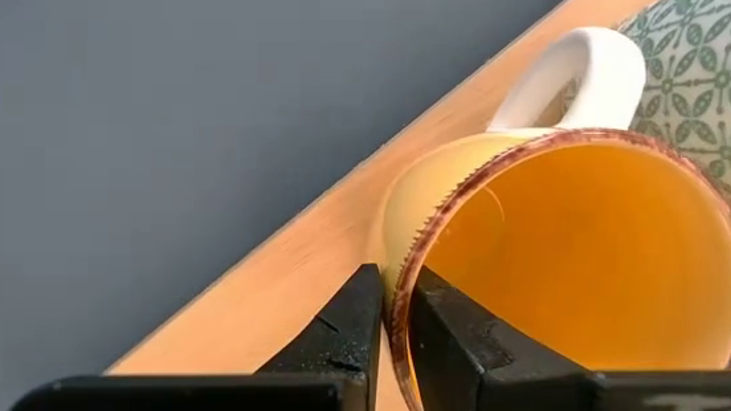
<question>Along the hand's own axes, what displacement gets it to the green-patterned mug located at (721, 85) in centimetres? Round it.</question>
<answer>right 8, up 5 and forward 2</answer>
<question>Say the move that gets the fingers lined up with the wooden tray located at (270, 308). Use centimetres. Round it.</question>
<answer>left 5 and down 5</answer>
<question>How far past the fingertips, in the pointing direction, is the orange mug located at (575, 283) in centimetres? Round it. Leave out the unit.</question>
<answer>2</answer>
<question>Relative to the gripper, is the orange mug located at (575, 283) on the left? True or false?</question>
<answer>False</answer>
